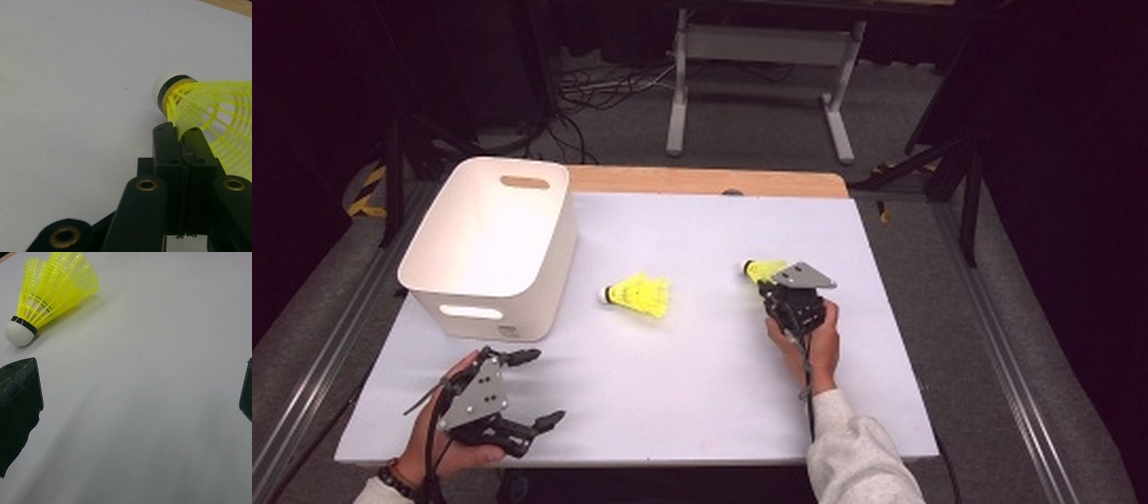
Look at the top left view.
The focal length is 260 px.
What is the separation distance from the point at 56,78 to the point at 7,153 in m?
0.069

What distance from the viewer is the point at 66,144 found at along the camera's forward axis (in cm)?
15.7

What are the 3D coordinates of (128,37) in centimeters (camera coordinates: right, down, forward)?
(0.3, -8.1, 23.5)

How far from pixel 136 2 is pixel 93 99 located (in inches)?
6.14

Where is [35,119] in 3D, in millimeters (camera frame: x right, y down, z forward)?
(-56, -4, 169)

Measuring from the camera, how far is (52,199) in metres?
0.134

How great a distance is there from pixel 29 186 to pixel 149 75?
0.379 ft

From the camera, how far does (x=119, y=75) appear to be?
199 mm

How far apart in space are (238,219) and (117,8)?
0.853 ft

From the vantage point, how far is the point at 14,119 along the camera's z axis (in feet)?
0.552

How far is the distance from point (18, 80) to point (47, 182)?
88 millimetres

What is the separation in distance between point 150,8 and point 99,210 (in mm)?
224

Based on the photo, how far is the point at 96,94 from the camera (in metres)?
0.184

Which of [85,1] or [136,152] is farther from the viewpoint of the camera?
[85,1]

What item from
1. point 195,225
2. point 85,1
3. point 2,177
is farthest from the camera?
point 85,1

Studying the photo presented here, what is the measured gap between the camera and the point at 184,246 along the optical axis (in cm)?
11.8

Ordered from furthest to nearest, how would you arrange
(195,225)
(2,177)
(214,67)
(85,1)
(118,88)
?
(85,1) > (214,67) > (118,88) > (2,177) > (195,225)

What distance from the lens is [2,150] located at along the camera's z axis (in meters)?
0.154

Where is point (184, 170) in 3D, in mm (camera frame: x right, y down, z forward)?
(18, 13, 77)

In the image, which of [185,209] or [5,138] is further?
[5,138]

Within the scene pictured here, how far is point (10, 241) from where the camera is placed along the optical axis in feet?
0.398

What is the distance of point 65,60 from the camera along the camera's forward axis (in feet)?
0.686

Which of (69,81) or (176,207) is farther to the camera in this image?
(69,81)
